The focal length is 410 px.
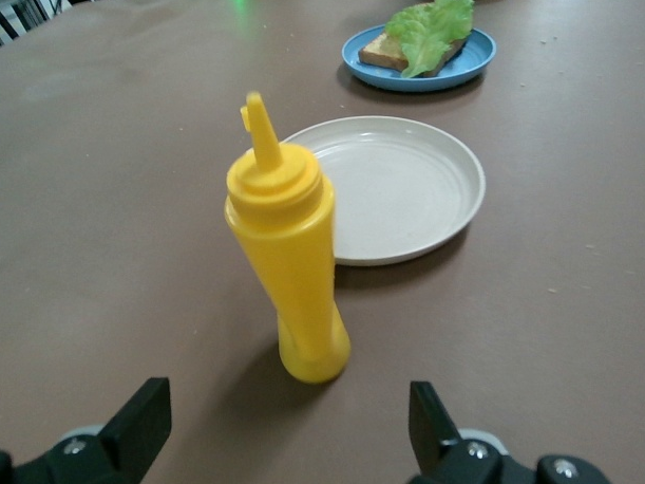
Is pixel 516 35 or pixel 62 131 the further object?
pixel 516 35

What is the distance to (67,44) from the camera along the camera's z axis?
2.447ft

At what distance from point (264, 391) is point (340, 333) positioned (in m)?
0.065

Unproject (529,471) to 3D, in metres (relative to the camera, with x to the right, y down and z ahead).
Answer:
(0.052, 0.058, 0.102)

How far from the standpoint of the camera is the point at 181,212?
38.2 cm

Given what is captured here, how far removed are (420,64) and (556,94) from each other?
0.529 ft

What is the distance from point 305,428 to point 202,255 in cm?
17.1

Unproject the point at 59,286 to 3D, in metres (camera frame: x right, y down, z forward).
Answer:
(-0.216, 0.037, 0.331)

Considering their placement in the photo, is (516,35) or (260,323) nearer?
(260,323)

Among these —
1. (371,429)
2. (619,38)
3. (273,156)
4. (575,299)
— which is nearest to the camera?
(273,156)

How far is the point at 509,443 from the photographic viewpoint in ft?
0.726

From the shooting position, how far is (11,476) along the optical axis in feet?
0.328

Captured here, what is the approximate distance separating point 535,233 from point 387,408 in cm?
18.9

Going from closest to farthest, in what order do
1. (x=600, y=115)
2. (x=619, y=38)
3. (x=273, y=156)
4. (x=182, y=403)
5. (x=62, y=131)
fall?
(x=273, y=156)
(x=182, y=403)
(x=600, y=115)
(x=62, y=131)
(x=619, y=38)

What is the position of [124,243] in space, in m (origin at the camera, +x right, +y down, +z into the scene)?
(-0.176, 0.001, 0.360)

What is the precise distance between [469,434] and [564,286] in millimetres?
134

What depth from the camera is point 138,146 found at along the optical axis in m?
0.473

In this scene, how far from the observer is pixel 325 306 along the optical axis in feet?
0.626

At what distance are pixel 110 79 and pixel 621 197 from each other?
67.1 centimetres

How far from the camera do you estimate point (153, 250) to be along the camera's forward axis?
350 millimetres

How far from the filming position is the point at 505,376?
247 millimetres

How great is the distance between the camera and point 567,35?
58.3 cm

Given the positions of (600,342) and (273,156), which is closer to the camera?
(273,156)
